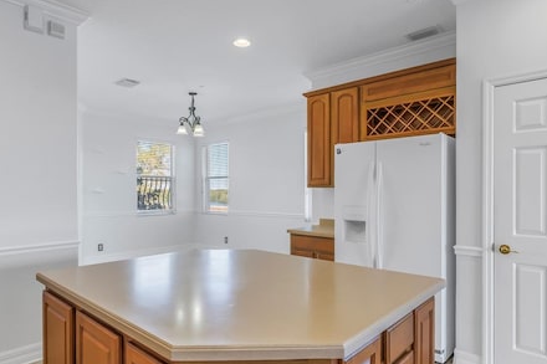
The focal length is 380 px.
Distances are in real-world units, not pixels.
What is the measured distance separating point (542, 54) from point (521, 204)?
0.94m

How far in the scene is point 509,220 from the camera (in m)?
2.51

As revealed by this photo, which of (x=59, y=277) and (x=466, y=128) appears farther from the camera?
(x=466, y=128)

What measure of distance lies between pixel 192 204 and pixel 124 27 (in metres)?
4.93

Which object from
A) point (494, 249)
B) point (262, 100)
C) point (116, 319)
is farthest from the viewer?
point (262, 100)

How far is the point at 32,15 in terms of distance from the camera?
279 cm

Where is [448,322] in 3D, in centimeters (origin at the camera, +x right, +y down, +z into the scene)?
(131, 106, 277)

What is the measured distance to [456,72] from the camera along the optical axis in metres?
2.82

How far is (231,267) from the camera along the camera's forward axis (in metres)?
1.92

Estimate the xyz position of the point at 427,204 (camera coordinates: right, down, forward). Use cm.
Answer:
(115, 17, 284)

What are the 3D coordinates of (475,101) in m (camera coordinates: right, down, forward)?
(1.40, -0.55, 2.69)

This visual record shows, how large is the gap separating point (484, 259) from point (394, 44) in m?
2.08

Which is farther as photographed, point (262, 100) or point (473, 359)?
point (262, 100)

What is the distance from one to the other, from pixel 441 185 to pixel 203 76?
3.00 meters

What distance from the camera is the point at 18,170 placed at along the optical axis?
2.69 meters

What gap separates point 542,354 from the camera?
2322 mm

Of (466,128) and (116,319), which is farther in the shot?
(466,128)

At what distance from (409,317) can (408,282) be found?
26cm

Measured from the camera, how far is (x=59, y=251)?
2880 millimetres

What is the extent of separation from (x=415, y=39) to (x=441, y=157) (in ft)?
4.19

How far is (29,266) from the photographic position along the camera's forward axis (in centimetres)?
272

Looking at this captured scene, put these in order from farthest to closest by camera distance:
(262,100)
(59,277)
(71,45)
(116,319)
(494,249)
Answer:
(262,100), (71,45), (494,249), (59,277), (116,319)

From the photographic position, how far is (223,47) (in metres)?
3.69
